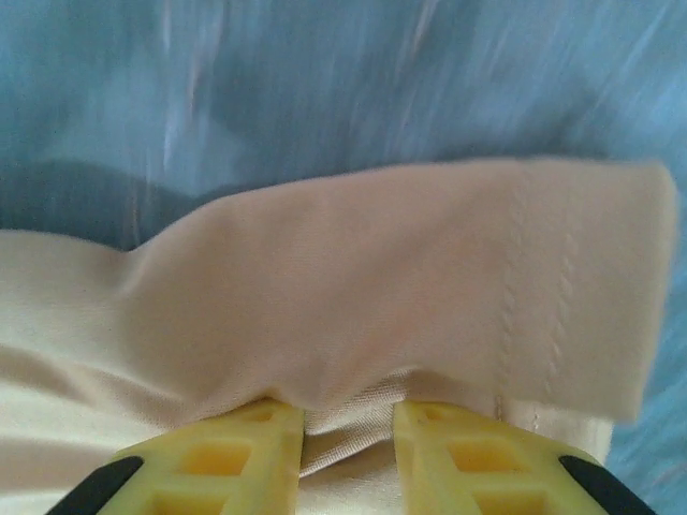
Say the depth of the point at x=558, y=128.
~2.5 inches.

Distance between the point at x=113, y=337 and the point at x=558, y=128 please
~3.3 inches.

Depth reading at the point at x=280, y=352?
~3.1 inches.

Estimate depth: the point at x=113, y=337.
~3.0 inches.

What's the camera depth reading for the point at x=306, y=150?
~2.7 inches.

Need depth of the point at x=214, y=223 from the camera.
~2.8 inches.

The point at x=375, y=339 is how far from the camera?
~3.0 inches.

Distance from the point at x=375, y=339 to the point at x=280, y=352?
~0.7 inches.

